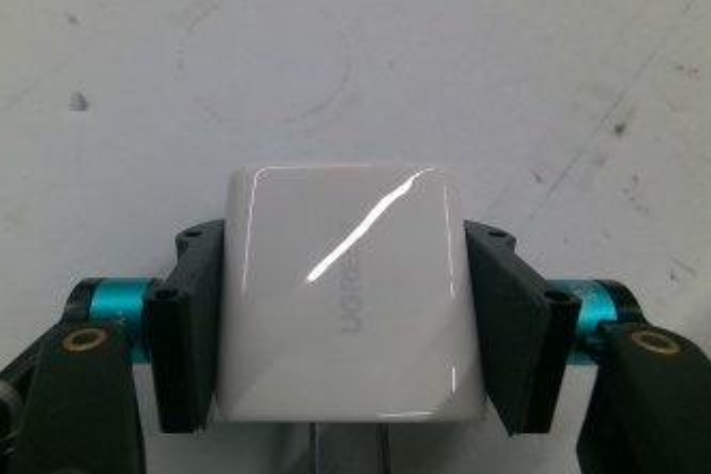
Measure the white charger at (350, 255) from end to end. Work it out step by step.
Actual size ≈ 4.2 cm
Edges: (350, 165), (350, 419)
Size in the image = 419 - 165 = 254 px
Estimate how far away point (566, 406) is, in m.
0.093
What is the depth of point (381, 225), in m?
0.077
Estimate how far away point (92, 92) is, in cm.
13.1
